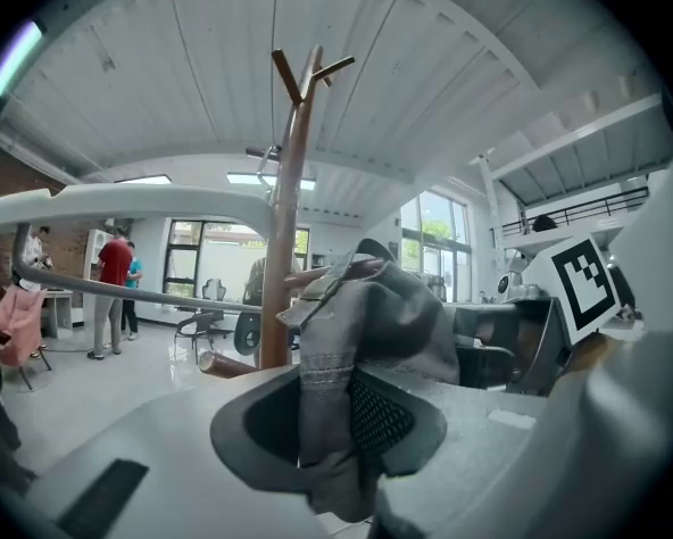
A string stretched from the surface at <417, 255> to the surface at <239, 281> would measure 4.6 m.
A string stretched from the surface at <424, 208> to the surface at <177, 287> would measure 6.7 m.
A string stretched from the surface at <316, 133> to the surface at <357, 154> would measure 0.6 m.
